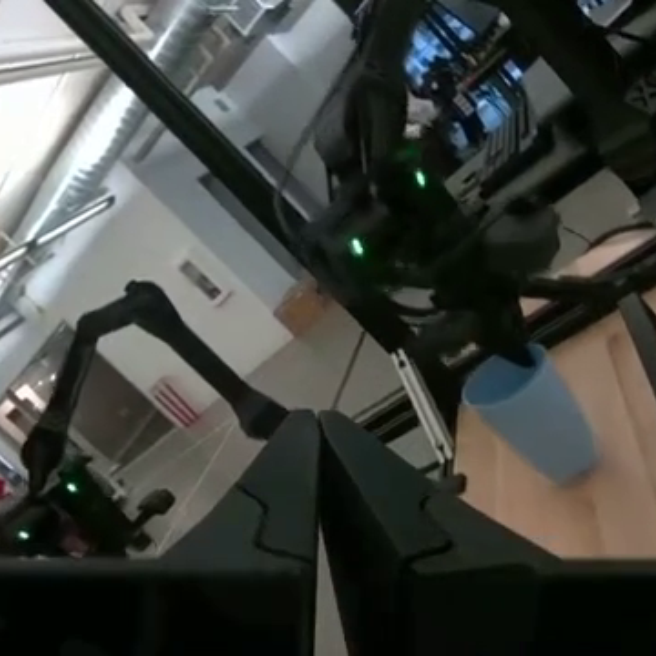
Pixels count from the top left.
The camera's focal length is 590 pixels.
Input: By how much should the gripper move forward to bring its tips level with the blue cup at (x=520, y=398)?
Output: I'd say 35.3 centimeters.
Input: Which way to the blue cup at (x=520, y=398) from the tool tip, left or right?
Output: It's right for the blue cup at (x=520, y=398).
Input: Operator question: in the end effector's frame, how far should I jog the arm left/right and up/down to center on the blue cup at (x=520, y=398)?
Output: Move the gripper 20.3 centimeters to the right and 17.2 centimeters down.
